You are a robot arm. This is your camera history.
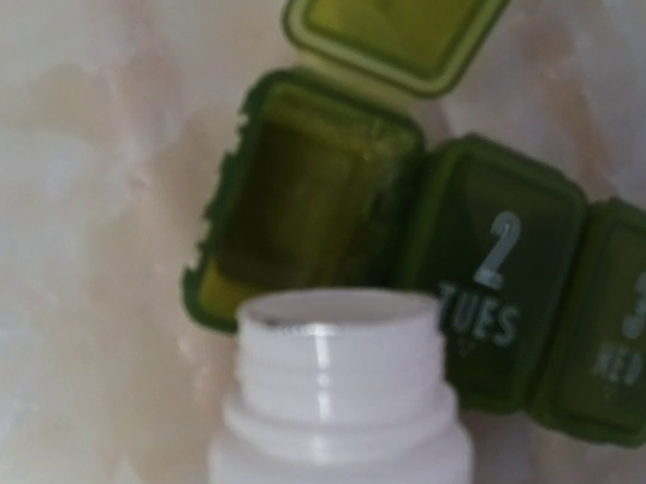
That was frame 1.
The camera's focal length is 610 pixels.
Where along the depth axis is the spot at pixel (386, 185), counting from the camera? about 96 millimeters
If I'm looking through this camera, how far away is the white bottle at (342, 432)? about 62 millimeters
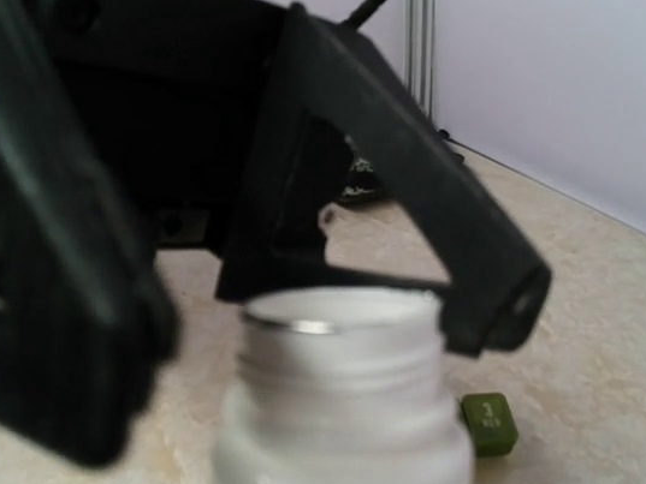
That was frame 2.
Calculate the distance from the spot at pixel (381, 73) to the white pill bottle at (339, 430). about 77 millimeters
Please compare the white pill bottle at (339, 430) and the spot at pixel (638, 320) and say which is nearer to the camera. the white pill bottle at (339, 430)
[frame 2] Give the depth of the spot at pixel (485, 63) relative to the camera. about 811 millimeters
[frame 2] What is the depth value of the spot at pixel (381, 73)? about 117 millimeters
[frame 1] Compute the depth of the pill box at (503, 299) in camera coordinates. about 94 millimeters
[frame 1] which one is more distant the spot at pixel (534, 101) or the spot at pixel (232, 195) the spot at pixel (534, 101)
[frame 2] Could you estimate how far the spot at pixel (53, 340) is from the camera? about 44 millimeters
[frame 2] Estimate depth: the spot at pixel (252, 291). about 138 millimeters
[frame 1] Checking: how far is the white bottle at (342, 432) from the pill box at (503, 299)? about 42 millimeters
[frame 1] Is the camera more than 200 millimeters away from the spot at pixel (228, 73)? no
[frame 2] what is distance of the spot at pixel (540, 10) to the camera about 697 millimeters
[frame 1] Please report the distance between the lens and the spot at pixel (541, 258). about 95 millimeters
